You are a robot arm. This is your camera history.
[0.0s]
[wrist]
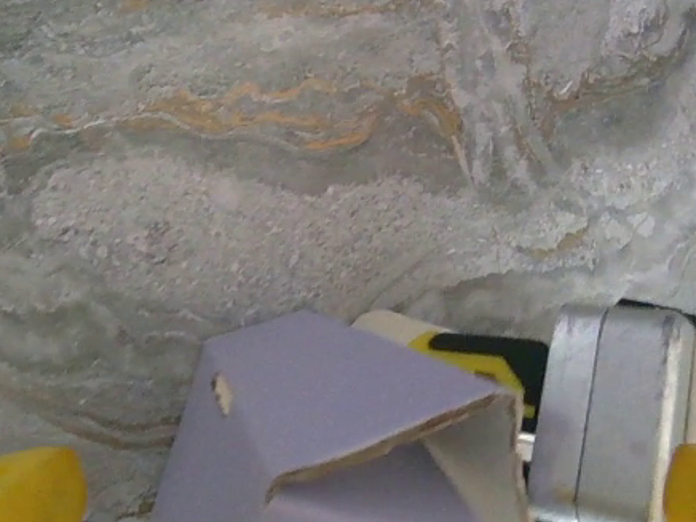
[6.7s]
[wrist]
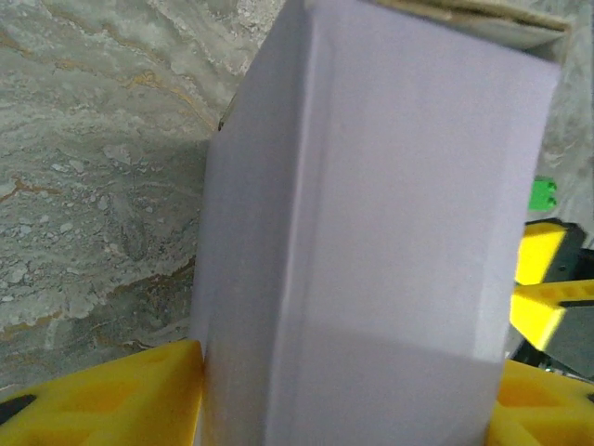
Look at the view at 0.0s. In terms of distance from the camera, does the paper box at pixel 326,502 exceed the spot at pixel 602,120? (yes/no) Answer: No
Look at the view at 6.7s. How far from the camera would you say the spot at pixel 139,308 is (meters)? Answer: Approx. 0.159 m
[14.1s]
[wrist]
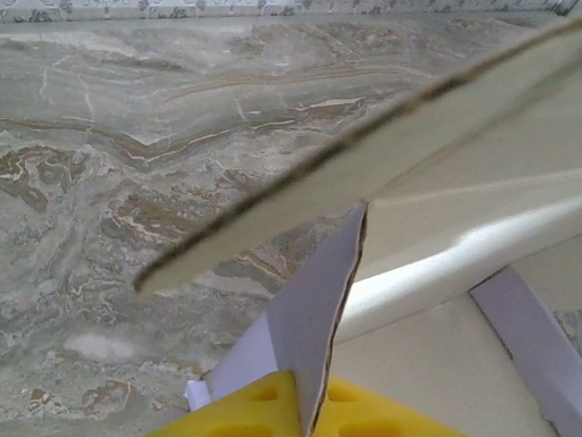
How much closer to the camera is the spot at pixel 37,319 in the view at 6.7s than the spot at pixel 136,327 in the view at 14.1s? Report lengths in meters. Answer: 0.097 m
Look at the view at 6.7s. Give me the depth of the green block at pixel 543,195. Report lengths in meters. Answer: Approx. 0.374 m
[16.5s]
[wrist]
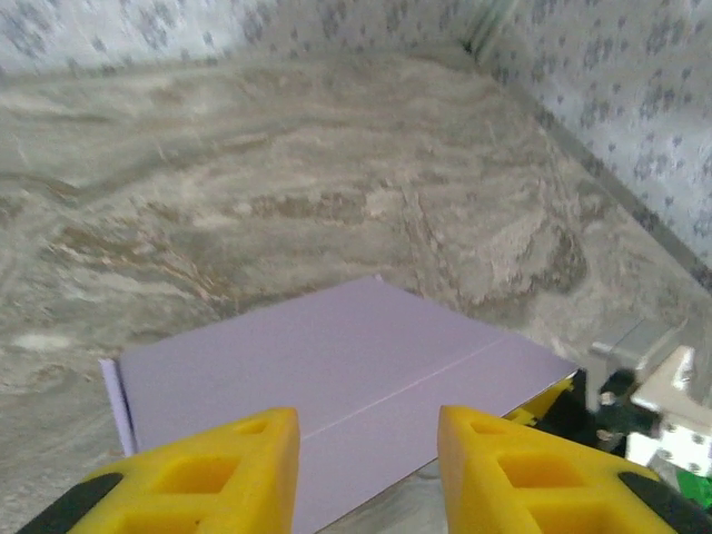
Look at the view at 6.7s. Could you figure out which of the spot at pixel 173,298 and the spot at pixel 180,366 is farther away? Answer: The spot at pixel 173,298
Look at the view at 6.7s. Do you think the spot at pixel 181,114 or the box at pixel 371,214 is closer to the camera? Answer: The box at pixel 371,214
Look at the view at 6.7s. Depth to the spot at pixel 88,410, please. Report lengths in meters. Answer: Approx. 0.067 m
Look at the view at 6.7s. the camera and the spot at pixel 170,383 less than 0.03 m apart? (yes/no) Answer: No
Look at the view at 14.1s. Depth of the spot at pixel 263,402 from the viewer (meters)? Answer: Approx. 0.076 m
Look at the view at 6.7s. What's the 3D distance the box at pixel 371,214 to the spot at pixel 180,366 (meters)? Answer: Approx. 0.057 m
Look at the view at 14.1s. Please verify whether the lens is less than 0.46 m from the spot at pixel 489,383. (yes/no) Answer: Yes
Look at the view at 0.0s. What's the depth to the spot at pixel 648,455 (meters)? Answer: Approx. 0.105 m
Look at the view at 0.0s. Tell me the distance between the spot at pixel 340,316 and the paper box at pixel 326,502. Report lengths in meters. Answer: Approx. 0.146 m
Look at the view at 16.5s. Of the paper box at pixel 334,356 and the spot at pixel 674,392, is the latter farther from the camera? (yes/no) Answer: No
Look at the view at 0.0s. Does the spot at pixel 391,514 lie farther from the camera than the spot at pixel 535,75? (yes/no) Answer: No
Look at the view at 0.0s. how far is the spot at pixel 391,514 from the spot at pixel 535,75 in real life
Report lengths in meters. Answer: Approx. 0.223 m
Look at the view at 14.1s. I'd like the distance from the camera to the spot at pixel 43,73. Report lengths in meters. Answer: Approx. 0.317 m
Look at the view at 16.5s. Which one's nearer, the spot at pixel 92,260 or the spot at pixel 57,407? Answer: The spot at pixel 57,407
